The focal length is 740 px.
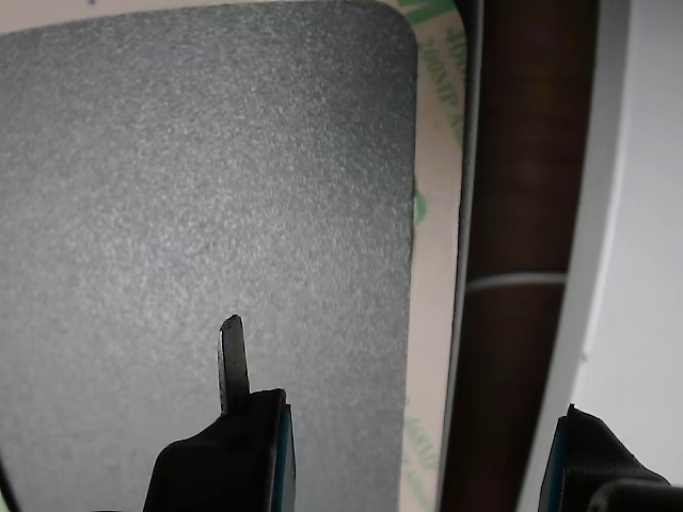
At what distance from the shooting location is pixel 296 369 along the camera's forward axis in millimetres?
199

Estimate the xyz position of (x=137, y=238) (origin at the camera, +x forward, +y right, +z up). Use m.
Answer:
(0.182, -0.056, 0.009)

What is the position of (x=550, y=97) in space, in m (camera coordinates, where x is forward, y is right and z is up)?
(0.426, 0.120, 0.108)

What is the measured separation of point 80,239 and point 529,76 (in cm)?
31.8

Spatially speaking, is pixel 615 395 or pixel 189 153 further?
pixel 615 395

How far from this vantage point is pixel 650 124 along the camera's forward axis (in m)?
0.20

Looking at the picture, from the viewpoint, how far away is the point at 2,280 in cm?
18.7

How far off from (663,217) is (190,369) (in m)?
0.15

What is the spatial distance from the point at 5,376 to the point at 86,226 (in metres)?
0.06

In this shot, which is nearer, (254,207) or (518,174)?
(254,207)

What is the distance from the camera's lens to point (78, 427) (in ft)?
0.68

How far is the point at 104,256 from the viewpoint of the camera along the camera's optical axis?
18.4 centimetres

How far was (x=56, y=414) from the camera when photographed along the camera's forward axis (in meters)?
0.21

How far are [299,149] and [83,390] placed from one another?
98 mm

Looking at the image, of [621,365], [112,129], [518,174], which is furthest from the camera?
[518,174]

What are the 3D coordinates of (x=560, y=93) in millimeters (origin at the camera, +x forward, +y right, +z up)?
(424, 127, 111)

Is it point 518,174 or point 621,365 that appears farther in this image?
point 518,174

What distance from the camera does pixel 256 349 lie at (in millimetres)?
196

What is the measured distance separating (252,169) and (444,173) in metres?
0.05

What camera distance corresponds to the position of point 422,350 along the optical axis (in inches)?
7.62

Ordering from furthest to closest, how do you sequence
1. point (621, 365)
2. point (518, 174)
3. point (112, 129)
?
point (518, 174), point (621, 365), point (112, 129)

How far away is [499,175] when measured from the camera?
0.45 metres

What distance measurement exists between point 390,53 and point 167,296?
3.35 inches
